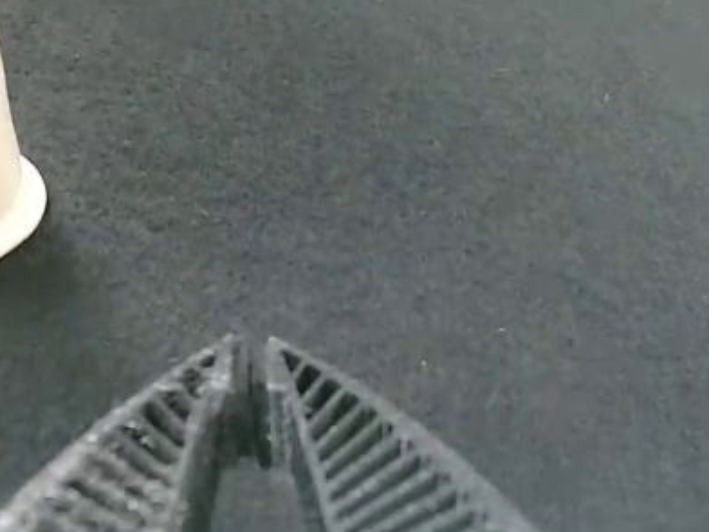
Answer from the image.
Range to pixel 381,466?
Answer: 10.5 cm.
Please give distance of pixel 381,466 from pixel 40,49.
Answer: 18.9 cm.
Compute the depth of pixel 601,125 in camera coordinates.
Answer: 25.7 cm.
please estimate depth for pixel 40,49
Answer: 23.9 cm.
